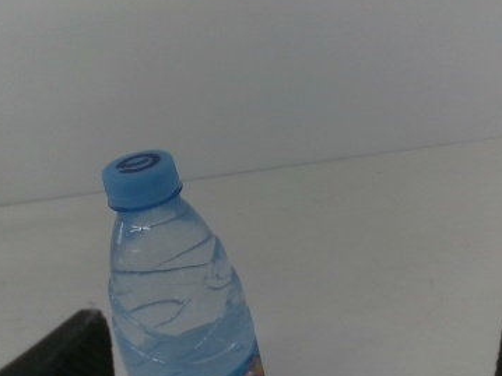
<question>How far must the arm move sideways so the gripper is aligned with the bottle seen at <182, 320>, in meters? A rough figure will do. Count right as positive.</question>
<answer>-0.05</answer>
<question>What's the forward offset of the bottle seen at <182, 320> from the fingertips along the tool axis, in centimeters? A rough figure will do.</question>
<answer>14</answer>
